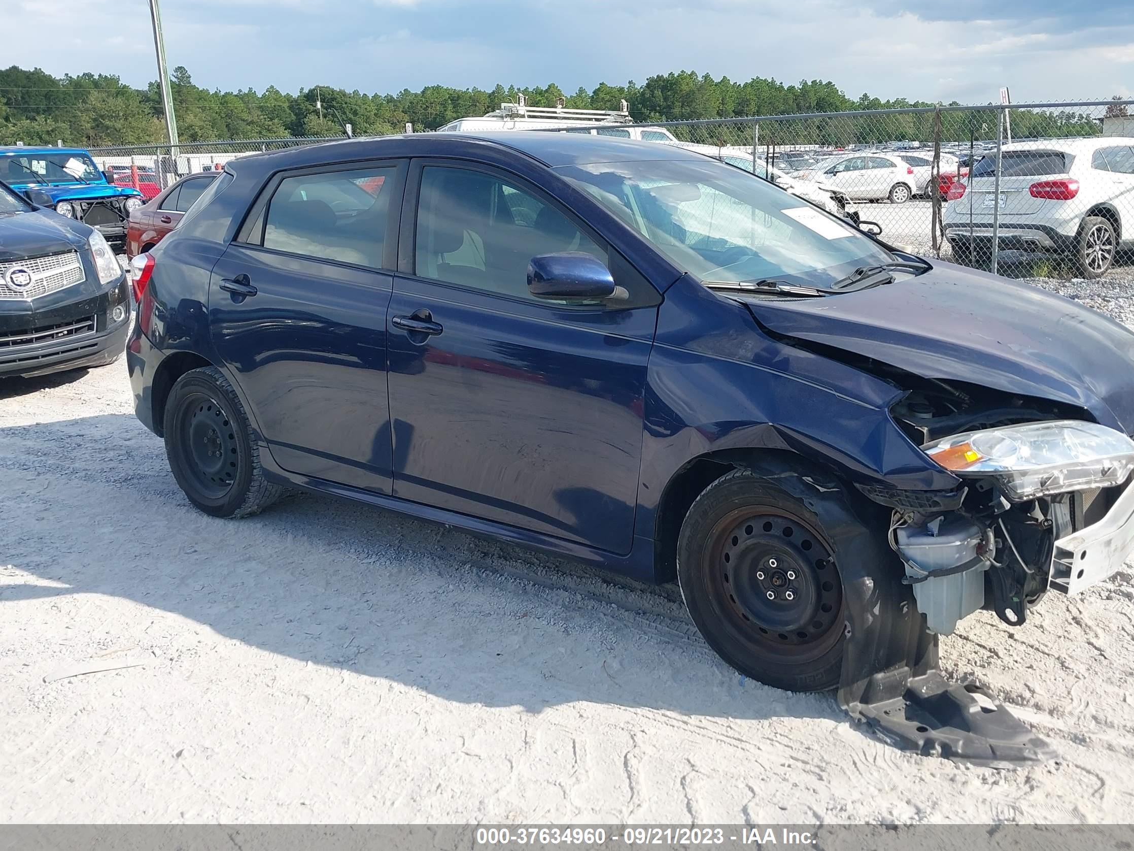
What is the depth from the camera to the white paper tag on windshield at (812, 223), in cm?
469.9
